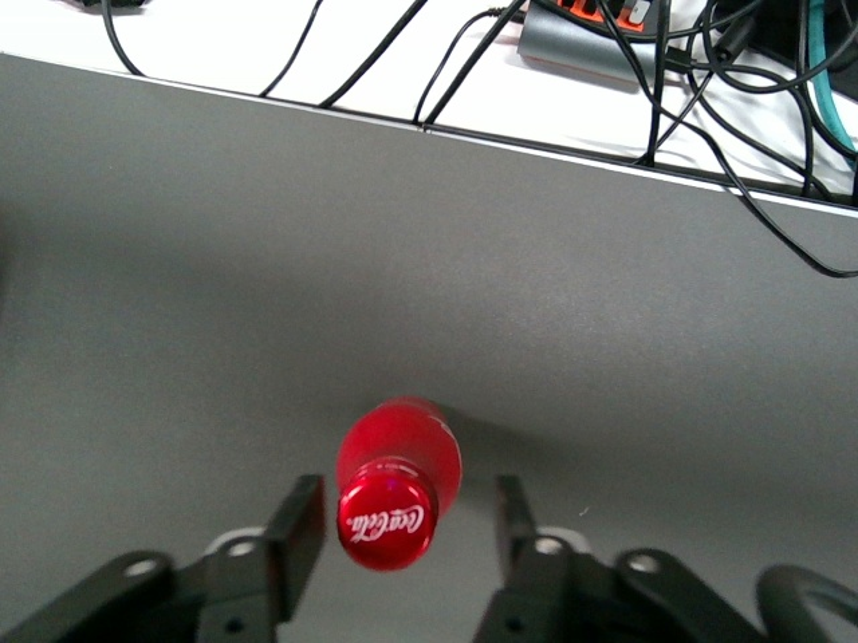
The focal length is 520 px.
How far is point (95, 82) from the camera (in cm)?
33.9
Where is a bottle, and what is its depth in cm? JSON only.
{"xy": [400, 458], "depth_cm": 15.3}
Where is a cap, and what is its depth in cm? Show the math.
Location: (389, 503)
Edge pixels: (388, 458), (388, 569)
Size in the image = 569 - 458 = 111 px
Physical size ≈ 3.0 cm
Distance from the camera = focal length · physical size / size in the image = 520 · 3.0 / 111 = 14.1 cm
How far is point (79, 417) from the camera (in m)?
0.313
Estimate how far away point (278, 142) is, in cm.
33.9
